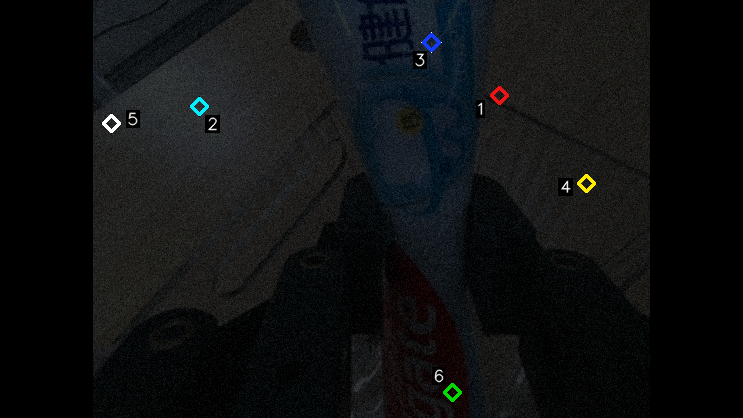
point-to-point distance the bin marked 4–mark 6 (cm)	16.4
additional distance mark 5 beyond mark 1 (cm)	4.6
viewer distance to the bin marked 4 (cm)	20.4
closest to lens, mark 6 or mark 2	mark 6
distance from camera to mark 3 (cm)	6.8
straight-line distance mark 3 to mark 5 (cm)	30.3
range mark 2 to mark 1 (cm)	21.4
